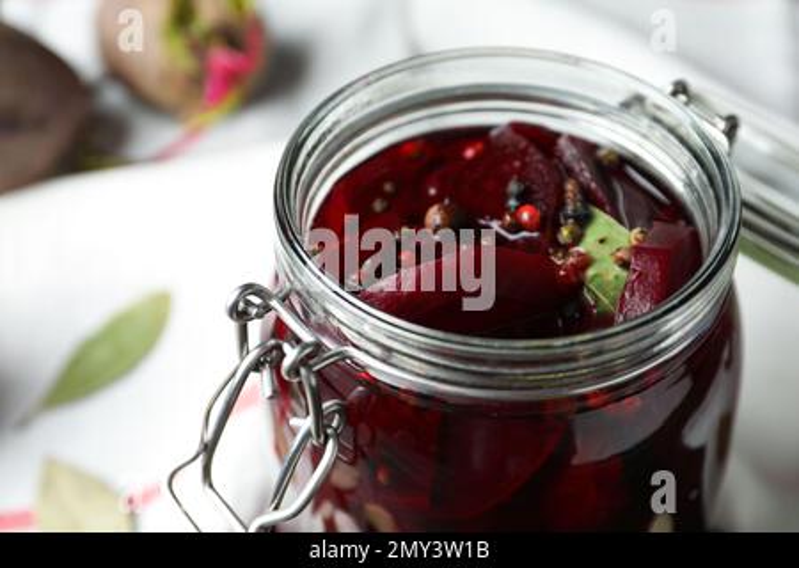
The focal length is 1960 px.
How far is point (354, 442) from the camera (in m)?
0.406
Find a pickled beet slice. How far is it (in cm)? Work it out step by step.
Location: (510, 302)
Opposite edges: (361, 297), (577, 293)
Apparent span = sqrt((577 - 361)**2 + (297 - 293)**2) = 216 px
Physical span ~ 4.3 cm
Depth = focal length * physical span / apparent span = 1960 * 4.3 / 216 = 39.0 cm
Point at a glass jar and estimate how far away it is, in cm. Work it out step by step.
Location: (492, 391)
Opposite edges: (382, 529), (648, 86)
Apparent span = sqrt((648 - 382)**2 + (529 - 86)**2) = 517 px
Physical span ~ 10.7 cm
Depth = focal length * physical span / apparent span = 1960 * 10.7 / 517 = 40.6 cm
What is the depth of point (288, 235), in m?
0.396
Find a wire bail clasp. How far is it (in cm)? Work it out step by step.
Location: (292, 370)
Opposite edges: (254, 531), (284, 288)
Apparent span = sqrt((284 - 254)**2 + (531 - 288)**2) = 245 px
Physical span ~ 4.9 cm
Depth = focal length * physical span / apparent span = 1960 * 4.9 / 245 = 39.2 cm
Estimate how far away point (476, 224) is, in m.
0.422
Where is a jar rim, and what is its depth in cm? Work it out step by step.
Location: (514, 347)
Opposite edges: (276, 208), (737, 233)
Apparent span = sqrt((737 - 276)**2 + (233 - 208)**2) = 462 px
Physical span ~ 9.1 cm
Depth = focal length * physical span / apparent span = 1960 * 9.1 / 462 = 38.6 cm
